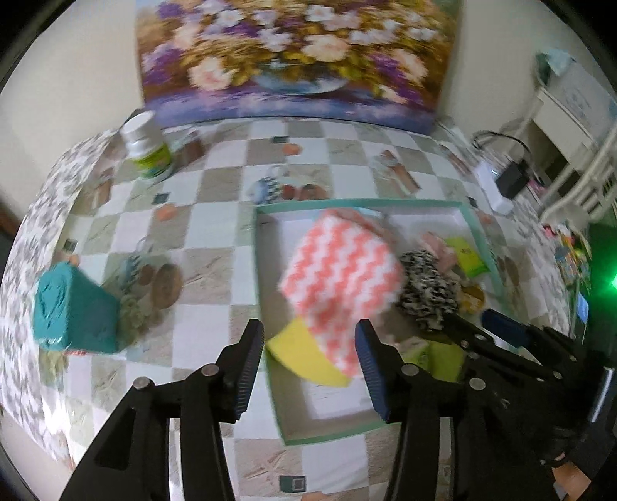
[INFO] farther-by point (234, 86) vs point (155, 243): 7.2 cm
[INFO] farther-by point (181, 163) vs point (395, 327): 8.2 cm
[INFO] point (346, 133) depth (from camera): 36.4 cm
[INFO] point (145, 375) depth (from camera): 18.2 cm
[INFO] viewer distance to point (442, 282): 19.6 cm
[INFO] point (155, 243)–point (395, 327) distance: 29.1 cm
